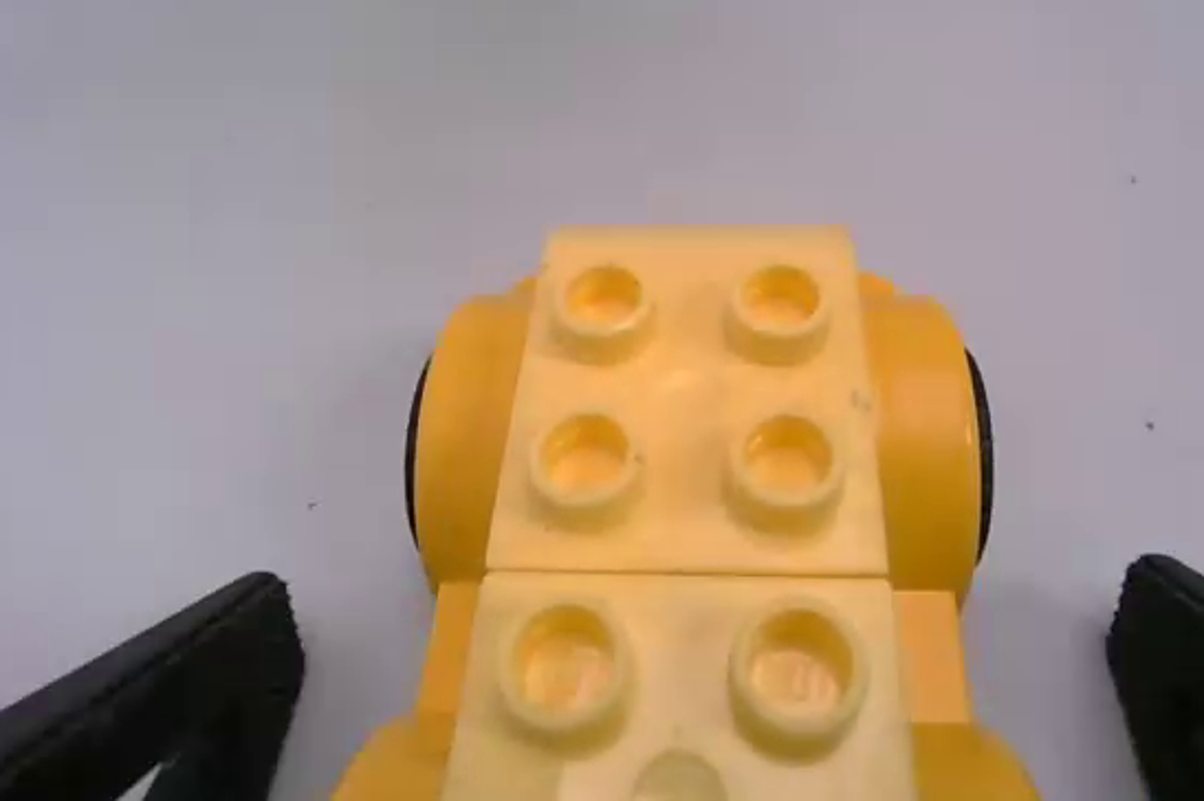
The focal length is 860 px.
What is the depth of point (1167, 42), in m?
0.17
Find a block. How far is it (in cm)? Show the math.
Position in the image: (626, 696)
Opposite edges: (463, 697), (901, 697)
Size in pixels = 901 - 463 = 438 px
Physical size ≈ 3.1 cm
Distance from the camera = focal length * physical size / size in pixels = 860 * 3.1 / 438 = 6.1 cm
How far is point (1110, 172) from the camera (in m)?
0.15
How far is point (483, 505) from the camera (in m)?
0.08
